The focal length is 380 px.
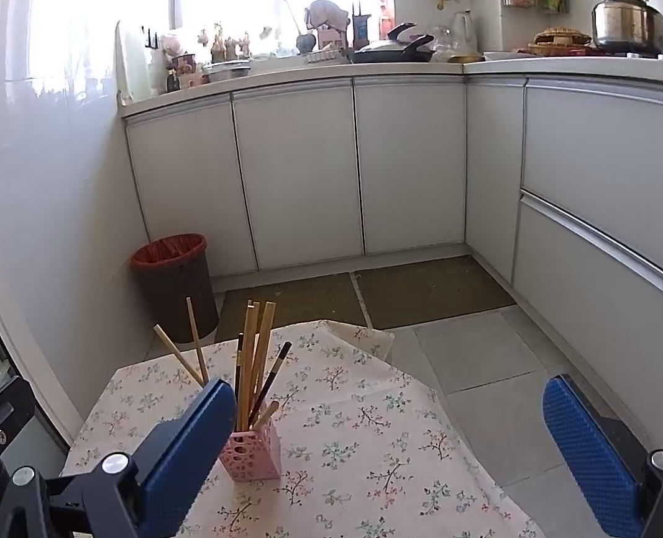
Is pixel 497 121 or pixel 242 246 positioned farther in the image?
pixel 242 246

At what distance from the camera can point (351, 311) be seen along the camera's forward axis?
126.8 cm

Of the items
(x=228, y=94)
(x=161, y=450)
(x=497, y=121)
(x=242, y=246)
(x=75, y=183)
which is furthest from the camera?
(x=242, y=246)

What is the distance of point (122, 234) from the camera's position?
1.120m

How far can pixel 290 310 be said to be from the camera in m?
1.312

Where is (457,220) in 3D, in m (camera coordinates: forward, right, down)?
(1.421, 0.482, -0.190)

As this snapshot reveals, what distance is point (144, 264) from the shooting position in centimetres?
106.5

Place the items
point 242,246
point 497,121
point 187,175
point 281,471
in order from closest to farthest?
point 281,471, point 497,121, point 187,175, point 242,246

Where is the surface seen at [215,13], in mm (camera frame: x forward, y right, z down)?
(1525, -622, -1248)

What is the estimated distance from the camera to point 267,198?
4.306 ft

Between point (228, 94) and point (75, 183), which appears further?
point (228, 94)

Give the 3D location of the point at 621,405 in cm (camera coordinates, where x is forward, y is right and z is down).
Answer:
(66.0, 66.1, 32.3)

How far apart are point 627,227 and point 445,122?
2.683ft

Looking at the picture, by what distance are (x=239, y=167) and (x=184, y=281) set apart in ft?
1.392

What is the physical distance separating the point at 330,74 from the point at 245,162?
0.406 m

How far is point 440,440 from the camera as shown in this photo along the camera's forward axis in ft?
1.549

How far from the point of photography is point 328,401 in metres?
0.572

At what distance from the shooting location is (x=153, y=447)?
8.0 cm

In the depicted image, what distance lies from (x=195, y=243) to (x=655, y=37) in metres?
1.534

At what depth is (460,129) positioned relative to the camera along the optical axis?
125.4cm

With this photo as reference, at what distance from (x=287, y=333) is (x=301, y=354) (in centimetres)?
6.4

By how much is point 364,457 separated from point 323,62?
156.4 cm

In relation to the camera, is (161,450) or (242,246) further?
(242,246)
